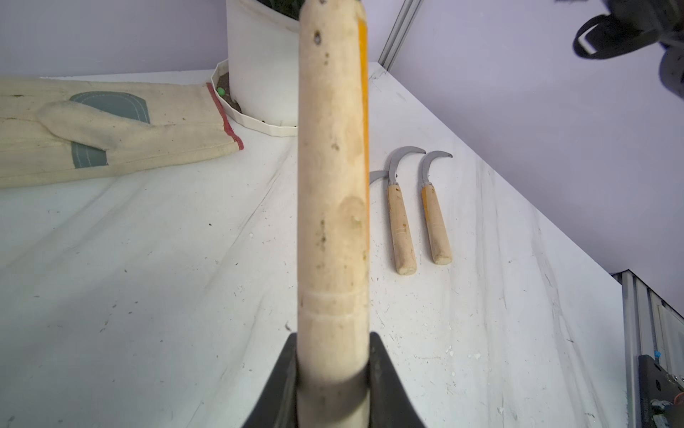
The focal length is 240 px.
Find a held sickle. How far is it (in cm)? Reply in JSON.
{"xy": [333, 186], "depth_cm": 6.6}
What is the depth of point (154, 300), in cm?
19.6
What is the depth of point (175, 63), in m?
0.363
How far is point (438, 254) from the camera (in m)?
0.314
